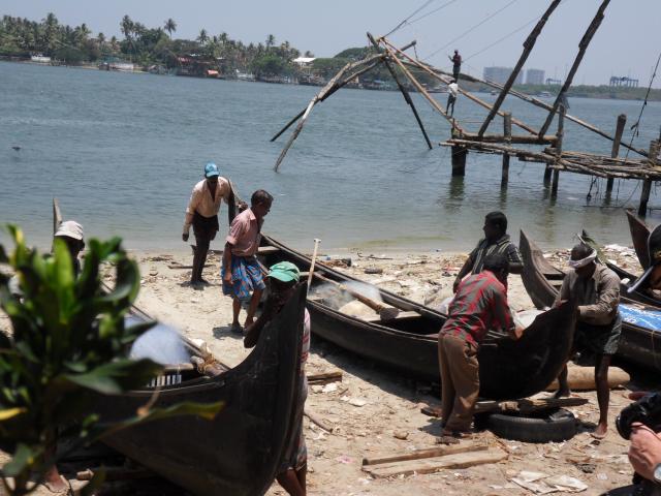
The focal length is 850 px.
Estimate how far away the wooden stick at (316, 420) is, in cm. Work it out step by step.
Edges: (303, 413), (332, 432)
Physical size ≈ 25.6 cm
Size in the image = √((332 − 303)² + (432 − 413)²) = 35 px
Distance from the camera = focal length × physical size ÷ size in the image = 850 × 25.6 ÷ 35 = 621.7 cm
